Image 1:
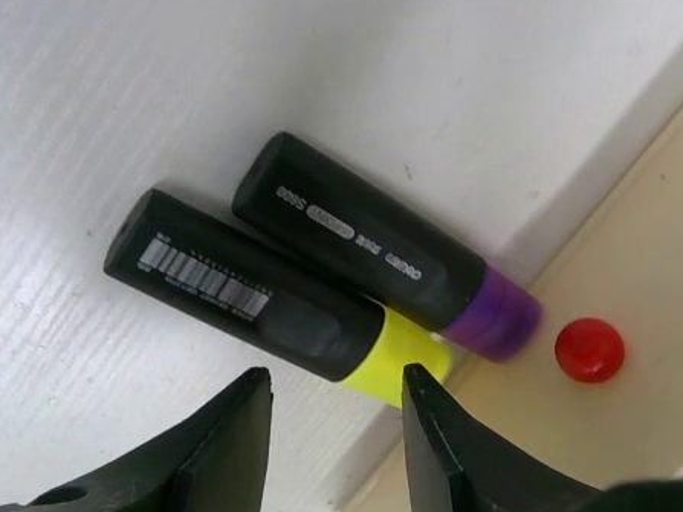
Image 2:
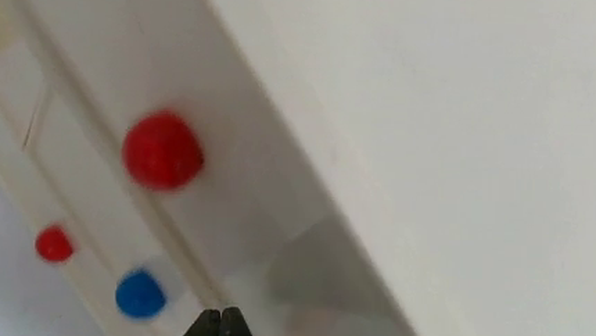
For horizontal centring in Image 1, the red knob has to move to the left.
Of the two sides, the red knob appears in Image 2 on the left.
